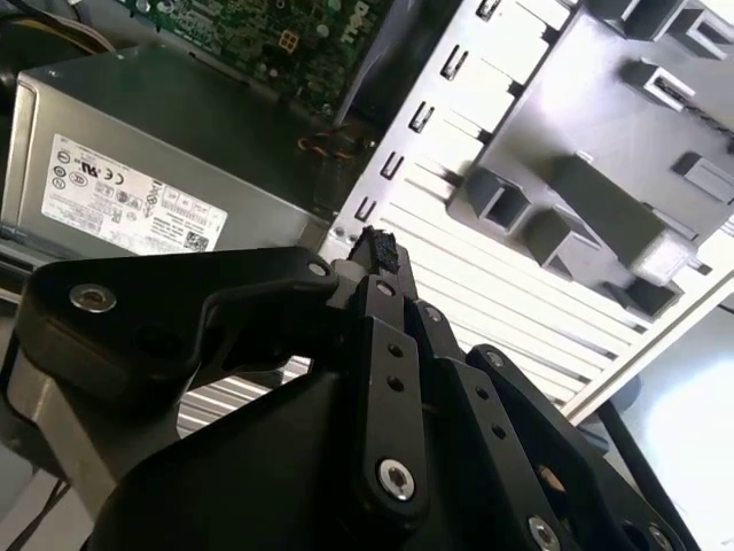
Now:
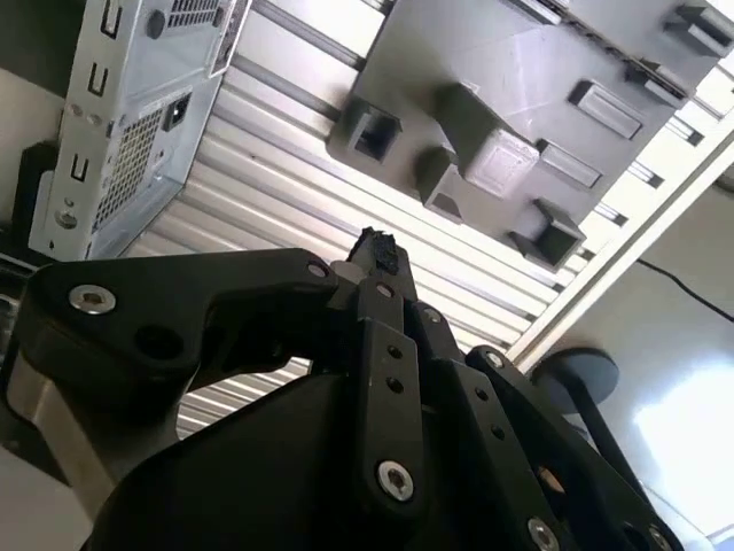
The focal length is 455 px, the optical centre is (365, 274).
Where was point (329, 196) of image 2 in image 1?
[442, 251]
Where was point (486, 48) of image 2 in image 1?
[604, 126]
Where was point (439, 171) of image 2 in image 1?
[556, 234]
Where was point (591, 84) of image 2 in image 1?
[698, 157]
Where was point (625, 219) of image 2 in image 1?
[710, 269]
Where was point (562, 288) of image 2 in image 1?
[644, 330]
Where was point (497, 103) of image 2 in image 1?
[608, 172]
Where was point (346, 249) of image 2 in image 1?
[451, 297]
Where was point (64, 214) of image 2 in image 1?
hidden
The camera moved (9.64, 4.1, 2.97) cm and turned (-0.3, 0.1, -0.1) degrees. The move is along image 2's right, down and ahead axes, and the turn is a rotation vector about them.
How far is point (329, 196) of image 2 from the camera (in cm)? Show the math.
In image 1: (442, 251)
Lens distortion: small
Corrected for the turn = (442, 251) rotated by (0.3, -0.1, 0.1) degrees = (441, 249)
Shift in x = 441 - 329 = 112 px
Pixels from centre = 441 - 365 = 76 px
Depth = (focal length * move right - pixels from centre * move ahead) / shift = (455 * 9.64 - 76 * 2.97) / 112 = (4386.2 - 225.72) / 112 = 4160.48 / 112 = 37.1 cm
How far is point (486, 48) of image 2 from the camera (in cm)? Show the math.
In image 1: (604, 126)
Lens distortion: small
Corrected for the turn = (604, 126) rotated by (0.3, -0.1, 0.1) degrees = (604, 124)
Shift in x = 604 - 486 = 118 px
Pixels from centre = 604 - 365 = 239 px
Depth = (focal length * move right - pixels from centre * move ahead) / shift = (455 * 9.64 - 239 * 2.97) / 118 = (4386.2 - 709.83) / 118 = 3676.37 / 118 = 31.2 cm
